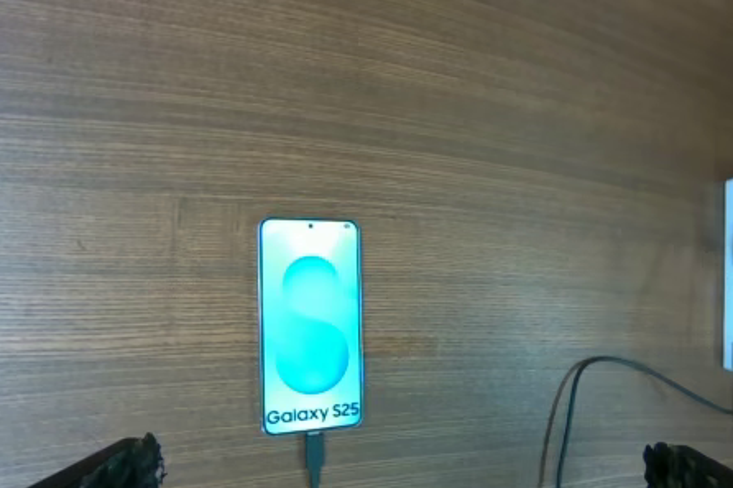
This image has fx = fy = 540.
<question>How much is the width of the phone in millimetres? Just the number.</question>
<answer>69</answer>
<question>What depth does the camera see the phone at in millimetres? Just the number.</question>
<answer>367</answer>
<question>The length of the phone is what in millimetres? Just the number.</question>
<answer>143</answer>
